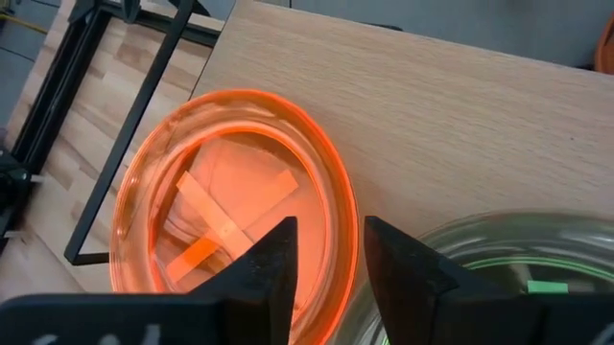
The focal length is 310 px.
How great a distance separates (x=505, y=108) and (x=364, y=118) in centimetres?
6.3

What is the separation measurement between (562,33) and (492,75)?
1200 millimetres

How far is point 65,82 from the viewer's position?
1.767ft

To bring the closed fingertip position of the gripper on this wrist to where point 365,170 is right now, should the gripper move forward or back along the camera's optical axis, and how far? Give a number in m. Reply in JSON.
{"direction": "forward", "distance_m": 0.046}

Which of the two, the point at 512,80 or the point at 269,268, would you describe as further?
the point at 512,80

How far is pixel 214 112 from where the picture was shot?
0.18m

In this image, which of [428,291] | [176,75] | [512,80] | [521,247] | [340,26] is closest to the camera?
[428,291]

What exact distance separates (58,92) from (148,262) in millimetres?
531

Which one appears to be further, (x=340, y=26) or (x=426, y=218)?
(x=340, y=26)

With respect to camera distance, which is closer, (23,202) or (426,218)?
(426,218)

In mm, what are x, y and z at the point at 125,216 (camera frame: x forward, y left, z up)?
(194, 112, -25)

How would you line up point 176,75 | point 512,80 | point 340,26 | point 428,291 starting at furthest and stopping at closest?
1. point 176,75
2. point 340,26
3. point 512,80
4. point 428,291

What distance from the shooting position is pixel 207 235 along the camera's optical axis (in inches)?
7.18

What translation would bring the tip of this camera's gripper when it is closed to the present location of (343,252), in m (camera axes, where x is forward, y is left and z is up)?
(0.030, -0.007, -0.016)

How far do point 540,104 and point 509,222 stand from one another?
0.183 ft

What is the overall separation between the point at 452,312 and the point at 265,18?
0.20 metres

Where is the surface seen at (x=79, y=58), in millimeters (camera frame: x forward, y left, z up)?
(536, 393, 203)

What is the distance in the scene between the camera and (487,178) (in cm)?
13.4

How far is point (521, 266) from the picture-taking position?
115 millimetres

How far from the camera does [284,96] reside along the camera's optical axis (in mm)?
183

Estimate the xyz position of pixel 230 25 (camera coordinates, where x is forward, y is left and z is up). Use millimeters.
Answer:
(211, 51, 103)

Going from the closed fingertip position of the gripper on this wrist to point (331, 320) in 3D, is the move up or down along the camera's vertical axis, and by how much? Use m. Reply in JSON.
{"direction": "down", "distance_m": 0.044}

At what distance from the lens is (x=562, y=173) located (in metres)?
0.12

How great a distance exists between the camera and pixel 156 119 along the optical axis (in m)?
0.45

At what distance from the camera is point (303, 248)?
0.503 feet

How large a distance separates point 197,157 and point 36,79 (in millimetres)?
637

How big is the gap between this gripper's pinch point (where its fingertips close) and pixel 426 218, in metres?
0.05
